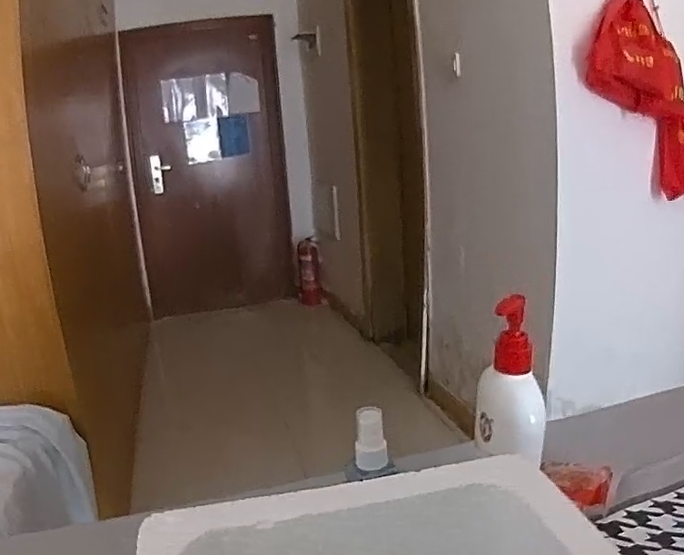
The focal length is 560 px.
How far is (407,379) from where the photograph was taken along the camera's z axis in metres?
2.550

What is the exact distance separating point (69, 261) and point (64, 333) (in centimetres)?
26.6

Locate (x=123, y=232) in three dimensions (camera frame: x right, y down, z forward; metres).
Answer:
(-1.133, -0.277, 2.787)

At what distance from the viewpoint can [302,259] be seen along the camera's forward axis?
12.469 feet

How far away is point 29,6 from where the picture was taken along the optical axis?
112.8 cm

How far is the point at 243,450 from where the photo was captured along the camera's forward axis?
6.577ft

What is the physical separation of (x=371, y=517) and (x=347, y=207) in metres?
2.966

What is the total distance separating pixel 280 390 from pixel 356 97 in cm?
149.1

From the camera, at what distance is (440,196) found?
207.5 centimetres

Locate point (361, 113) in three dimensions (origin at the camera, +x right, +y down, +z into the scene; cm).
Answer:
(10.5, -83.8, 274.7)

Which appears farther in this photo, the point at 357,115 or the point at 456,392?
the point at 357,115

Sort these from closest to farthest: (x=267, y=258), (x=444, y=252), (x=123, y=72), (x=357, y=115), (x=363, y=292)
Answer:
1. (x=444, y=252)
2. (x=357, y=115)
3. (x=363, y=292)
4. (x=123, y=72)
5. (x=267, y=258)

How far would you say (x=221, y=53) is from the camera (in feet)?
11.615

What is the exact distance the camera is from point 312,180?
3837 mm

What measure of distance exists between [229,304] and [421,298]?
71.74 inches

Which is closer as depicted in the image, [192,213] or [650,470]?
[650,470]

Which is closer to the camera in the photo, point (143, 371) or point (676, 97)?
point (676, 97)

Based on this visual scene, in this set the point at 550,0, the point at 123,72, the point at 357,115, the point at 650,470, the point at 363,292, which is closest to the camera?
the point at 650,470

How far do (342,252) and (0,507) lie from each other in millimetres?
2656

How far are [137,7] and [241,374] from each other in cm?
258.1

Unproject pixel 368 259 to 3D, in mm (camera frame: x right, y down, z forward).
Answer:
(138, -97, 2942)

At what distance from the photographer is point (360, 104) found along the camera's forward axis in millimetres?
2737

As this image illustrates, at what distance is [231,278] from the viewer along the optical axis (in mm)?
3852
